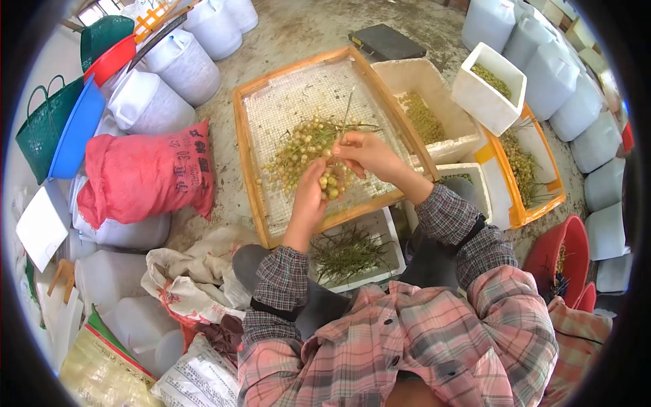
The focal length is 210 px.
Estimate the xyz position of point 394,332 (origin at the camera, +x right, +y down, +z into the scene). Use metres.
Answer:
(0.091, 0.163, 0.209)

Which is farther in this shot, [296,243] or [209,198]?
[209,198]

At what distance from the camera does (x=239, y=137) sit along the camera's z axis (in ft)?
1.84

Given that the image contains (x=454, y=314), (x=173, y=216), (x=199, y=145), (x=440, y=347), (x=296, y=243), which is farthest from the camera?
(x=173, y=216)

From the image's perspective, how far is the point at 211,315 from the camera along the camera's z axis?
0.48 meters

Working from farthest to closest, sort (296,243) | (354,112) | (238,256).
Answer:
(354,112) → (238,256) → (296,243)

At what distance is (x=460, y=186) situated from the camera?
1.302 feet

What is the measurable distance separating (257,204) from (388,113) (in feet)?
1.49

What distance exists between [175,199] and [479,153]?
137.0 centimetres

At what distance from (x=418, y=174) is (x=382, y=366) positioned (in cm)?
29.1

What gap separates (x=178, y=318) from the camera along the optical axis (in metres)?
0.44

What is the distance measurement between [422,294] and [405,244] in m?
0.43

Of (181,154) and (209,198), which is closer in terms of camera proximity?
(181,154)

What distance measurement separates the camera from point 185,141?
2.658 ft

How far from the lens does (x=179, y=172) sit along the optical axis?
762mm

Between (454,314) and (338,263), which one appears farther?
(338,263)

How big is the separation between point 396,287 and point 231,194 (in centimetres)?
90.2

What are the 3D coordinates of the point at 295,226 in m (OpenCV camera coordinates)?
(-0.046, 0.045, 0.363)

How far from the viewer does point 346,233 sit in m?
0.84

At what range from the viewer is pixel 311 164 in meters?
0.40

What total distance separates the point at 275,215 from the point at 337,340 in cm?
39.9

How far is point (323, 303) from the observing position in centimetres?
44.2

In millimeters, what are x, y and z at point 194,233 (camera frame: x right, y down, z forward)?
(-718, 182, 1010)
